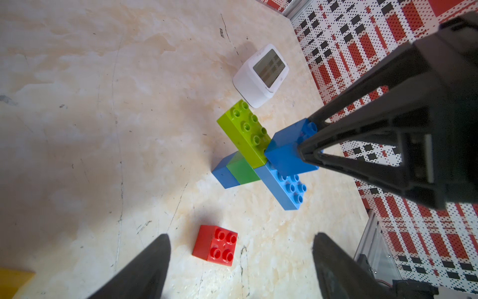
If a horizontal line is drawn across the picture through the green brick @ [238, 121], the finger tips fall below it.
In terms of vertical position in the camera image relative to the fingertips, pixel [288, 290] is further down.
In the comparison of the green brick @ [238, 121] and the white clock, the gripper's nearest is the green brick.
